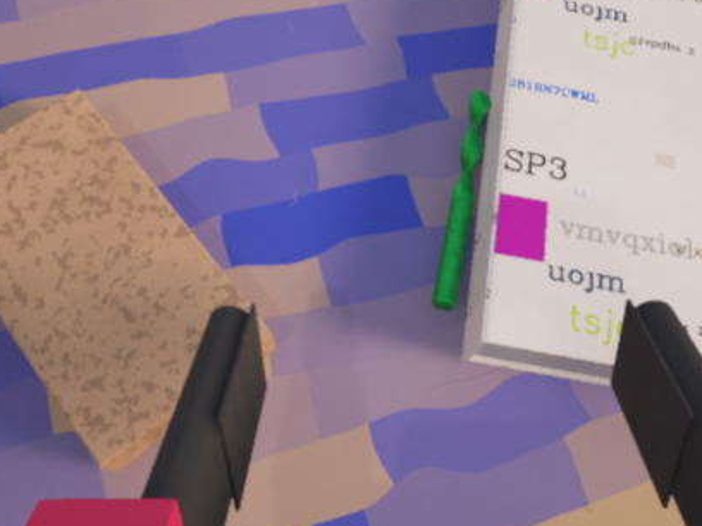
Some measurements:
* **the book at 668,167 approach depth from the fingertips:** 0.088 meters
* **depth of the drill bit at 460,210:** 0.231 meters
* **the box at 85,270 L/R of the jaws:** left
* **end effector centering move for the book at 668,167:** 0.083 meters right, then 0.004 meters up
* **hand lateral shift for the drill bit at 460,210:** 0.014 meters right
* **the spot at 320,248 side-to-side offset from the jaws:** 0.034 meters left
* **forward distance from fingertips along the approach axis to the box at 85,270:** 0.049 meters
